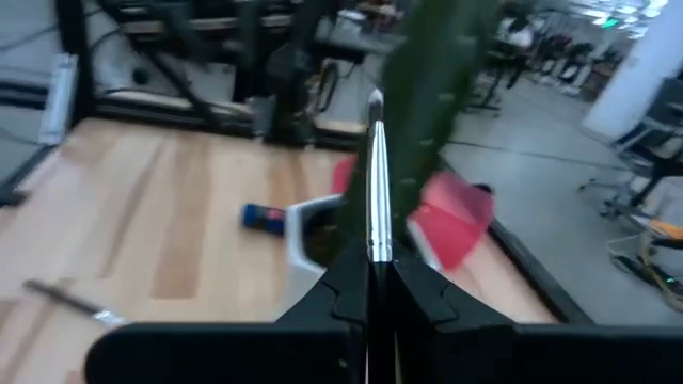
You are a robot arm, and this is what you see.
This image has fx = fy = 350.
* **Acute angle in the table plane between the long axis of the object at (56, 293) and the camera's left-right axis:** 16°
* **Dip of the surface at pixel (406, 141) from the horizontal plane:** 83°
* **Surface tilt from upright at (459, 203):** 11°
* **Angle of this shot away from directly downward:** 58°
